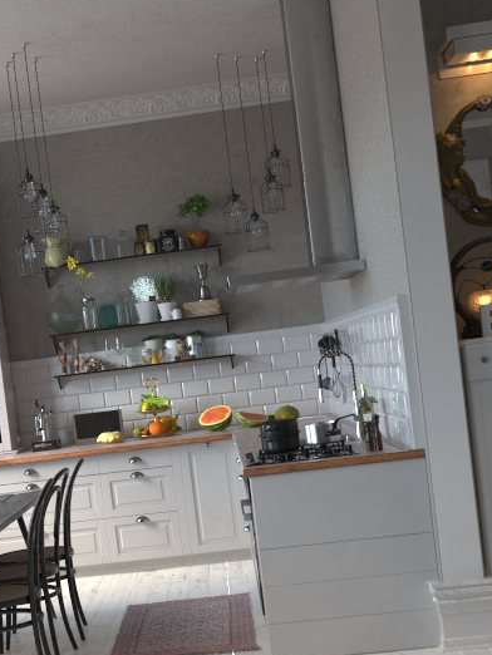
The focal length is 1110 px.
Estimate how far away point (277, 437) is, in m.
4.946
